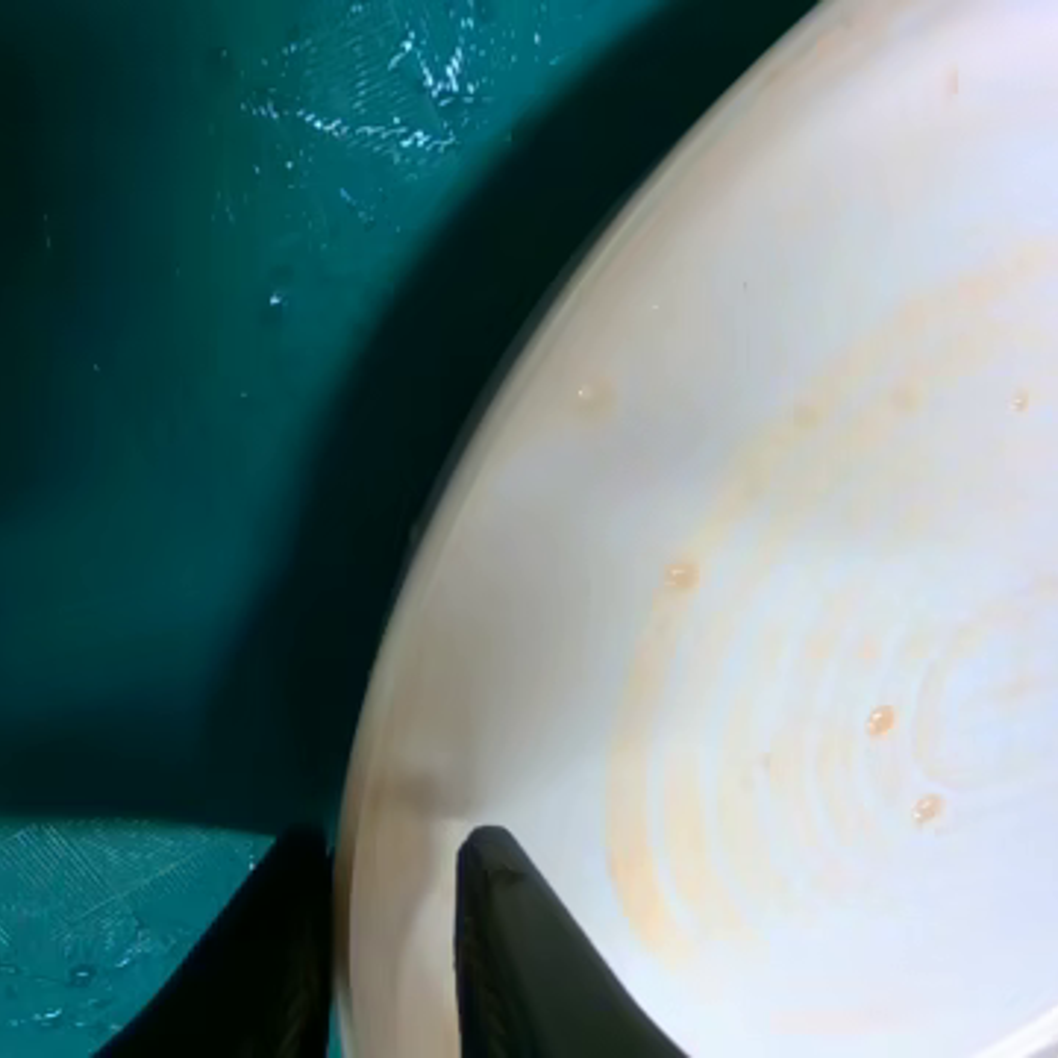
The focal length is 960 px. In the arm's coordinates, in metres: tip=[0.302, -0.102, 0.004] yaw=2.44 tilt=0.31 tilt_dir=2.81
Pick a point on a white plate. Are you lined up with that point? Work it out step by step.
White plate: at (886, 501)
Going straight down, the gripper lands at: (376, 838)
Gap right in the image ≈ 0.060 m
Gap up in the image ≈ 0.031 m
Image right, in the arm's axes = (cos(yaw), sin(yaw)) = (cos(2.44), sin(2.44)) = (-0.764, 0.645)
Image up, in the arm's axes = (-sin(yaw), cos(yaw)) = (-0.645, -0.764)
Move = gap right × image right + gap up × image up = 0.060 × (-0.764, 0.645) + 0.031 × (-0.645, -0.764) = (-0.066, 0.015) m
Target = tip + move = (0.302, -0.102) + (-0.066, 0.015) = (0.236, -0.087) m
Length of the move = √((-0.066)² + 0.015²) = 0.068 m
Lined up (within 0.02 m)? 0.068 ≥ 0.02, so no
